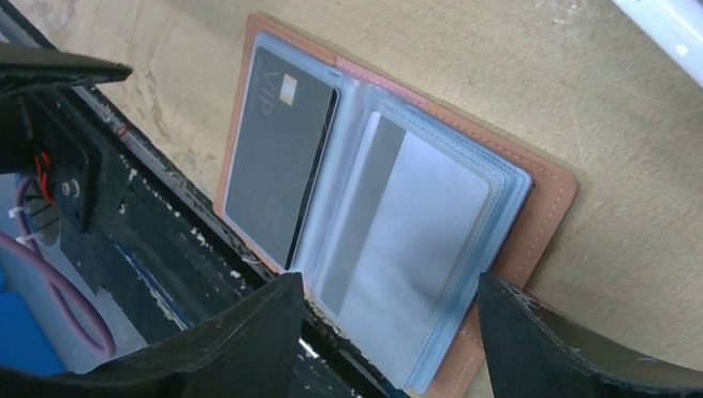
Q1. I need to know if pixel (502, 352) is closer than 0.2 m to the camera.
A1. yes

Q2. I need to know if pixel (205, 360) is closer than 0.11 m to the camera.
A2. yes

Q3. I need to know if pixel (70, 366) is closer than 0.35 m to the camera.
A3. no

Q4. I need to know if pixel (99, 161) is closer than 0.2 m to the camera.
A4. no

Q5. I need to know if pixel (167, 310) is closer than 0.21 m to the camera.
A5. no

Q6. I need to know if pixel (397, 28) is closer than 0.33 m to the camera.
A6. yes

